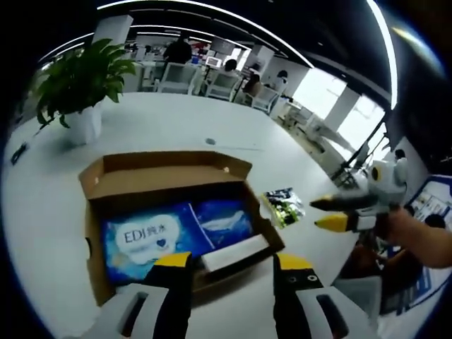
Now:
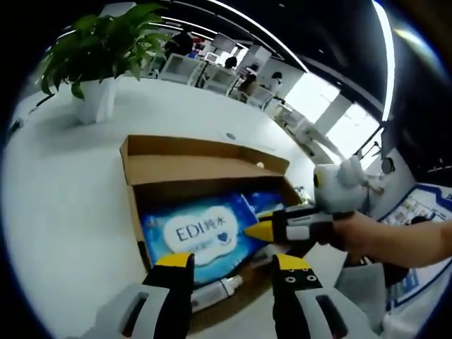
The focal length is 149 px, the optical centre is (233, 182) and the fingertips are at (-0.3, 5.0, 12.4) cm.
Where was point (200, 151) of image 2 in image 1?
[168, 162]
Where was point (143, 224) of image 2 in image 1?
[102, 229]
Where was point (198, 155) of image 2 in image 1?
[167, 166]
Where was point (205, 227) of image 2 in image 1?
[147, 233]
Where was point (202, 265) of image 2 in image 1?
[141, 265]
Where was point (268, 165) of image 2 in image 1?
[232, 170]
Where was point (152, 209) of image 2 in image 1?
[110, 216]
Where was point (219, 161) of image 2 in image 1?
[184, 169]
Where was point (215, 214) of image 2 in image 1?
[159, 221]
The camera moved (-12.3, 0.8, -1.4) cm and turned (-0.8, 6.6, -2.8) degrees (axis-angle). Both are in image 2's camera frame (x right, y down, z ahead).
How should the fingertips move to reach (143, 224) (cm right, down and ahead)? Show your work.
Match in image 1: (102, 229)
Lens distortion: too large to triangulate
Depth by eye ≈ 15.8 cm
Right of the camera ≈ -11.3 cm
Down from the camera ≈ 5.3 cm
Offset = (right, down, depth) - fingertips = (-11.3, 5.3, 15.8) - (-0.3, 5.0, 12.4) = (-11.0, 0.3, 3.4) cm
Between the fingers? no
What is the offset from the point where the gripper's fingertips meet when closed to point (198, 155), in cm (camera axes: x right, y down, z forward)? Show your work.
Match in image 1: (167, 166)
Lens distortion: too large to triangulate
Depth by eye ≈ 34.0 cm
Right of the camera ≈ -8.1 cm
Down from the camera ≈ -6.3 cm
Offset = (right, down, depth) - fingertips = (-8.1, -6.3, 34.0) - (-0.3, 5.0, 12.4) = (-7.8, -11.3, 21.6) cm
Between the fingers? no
